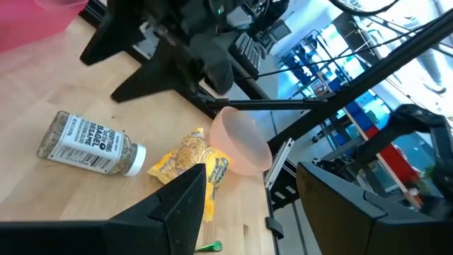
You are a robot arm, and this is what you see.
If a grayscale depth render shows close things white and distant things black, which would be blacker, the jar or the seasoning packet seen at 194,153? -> The seasoning packet.
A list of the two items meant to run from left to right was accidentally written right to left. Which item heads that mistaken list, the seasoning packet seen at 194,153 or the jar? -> The seasoning packet.
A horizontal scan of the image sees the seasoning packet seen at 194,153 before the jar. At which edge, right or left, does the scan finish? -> Left.
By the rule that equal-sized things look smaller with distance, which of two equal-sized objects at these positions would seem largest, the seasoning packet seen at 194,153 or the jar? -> The jar.
